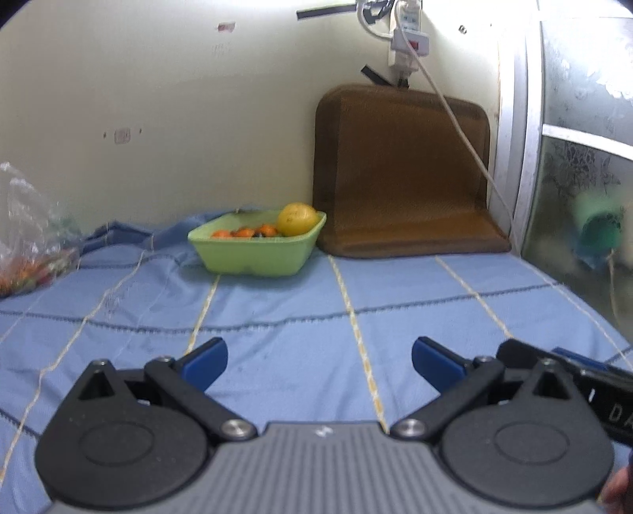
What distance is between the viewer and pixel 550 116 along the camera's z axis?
403mm

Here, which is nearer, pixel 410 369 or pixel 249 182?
pixel 410 369

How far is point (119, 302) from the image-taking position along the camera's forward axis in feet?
0.999

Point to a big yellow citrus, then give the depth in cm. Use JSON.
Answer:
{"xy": [297, 220], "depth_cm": 42.1}

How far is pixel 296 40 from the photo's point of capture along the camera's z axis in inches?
15.22

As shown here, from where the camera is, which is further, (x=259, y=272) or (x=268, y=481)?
(x=259, y=272)

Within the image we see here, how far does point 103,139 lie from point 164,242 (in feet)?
0.791

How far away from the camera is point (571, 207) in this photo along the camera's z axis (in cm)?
41.2

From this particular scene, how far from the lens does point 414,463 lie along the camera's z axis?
0.048 meters

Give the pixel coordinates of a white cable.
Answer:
(453,118)

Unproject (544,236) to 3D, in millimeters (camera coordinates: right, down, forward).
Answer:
(460, -75, 490)

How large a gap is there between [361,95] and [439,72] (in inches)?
7.36

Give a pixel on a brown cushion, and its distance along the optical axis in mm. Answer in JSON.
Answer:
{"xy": [400, 174], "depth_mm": 496}

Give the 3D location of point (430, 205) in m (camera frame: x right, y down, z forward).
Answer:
(0.203, -0.128, 0.532)

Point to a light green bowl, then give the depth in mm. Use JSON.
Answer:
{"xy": [257, 253], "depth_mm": 349}

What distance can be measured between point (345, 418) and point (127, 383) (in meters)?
0.148

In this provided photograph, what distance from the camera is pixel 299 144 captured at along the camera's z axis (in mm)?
471

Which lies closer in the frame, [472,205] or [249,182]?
[249,182]

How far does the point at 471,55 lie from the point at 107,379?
709 mm

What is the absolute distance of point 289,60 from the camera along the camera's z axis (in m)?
0.402

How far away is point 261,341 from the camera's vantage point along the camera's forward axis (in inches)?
10.11
